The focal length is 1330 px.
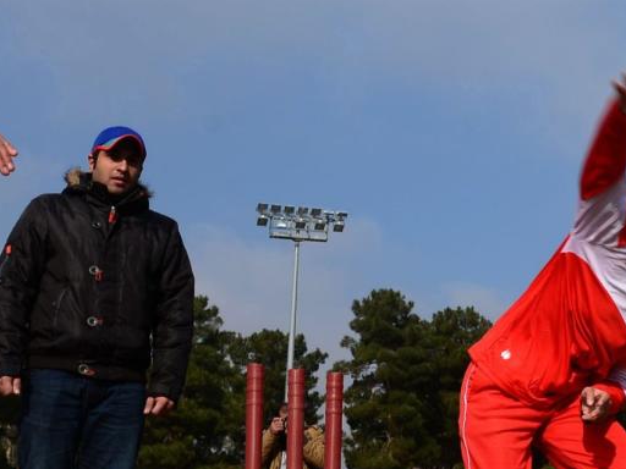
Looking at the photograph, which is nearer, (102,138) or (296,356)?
(102,138)

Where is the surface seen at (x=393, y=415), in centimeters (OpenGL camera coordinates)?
(366, -827, -6063)

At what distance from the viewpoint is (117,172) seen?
6.41 m

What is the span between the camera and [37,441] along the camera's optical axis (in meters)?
5.97

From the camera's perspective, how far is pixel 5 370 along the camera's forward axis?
19.9 feet

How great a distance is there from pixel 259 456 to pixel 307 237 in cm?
4359

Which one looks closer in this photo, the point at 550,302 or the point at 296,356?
the point at 550,302

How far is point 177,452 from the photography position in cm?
5709

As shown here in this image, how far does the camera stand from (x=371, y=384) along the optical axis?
209 ft

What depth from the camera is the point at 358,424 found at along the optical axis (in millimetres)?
62534

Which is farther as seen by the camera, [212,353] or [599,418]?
[212,353]

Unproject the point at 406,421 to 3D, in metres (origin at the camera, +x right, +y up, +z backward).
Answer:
(4.26, -8.53, -60.45)

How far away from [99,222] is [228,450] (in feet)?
189

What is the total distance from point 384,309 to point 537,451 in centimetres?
5750

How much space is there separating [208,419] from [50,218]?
2066 inches

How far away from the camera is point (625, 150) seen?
16.9 feet

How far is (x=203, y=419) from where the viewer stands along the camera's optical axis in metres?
58.0

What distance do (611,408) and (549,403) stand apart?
30 cm

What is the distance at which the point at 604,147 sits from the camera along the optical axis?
518 centimetres

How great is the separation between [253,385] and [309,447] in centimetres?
528

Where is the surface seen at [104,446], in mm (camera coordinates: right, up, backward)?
(-935, -958, -6143)
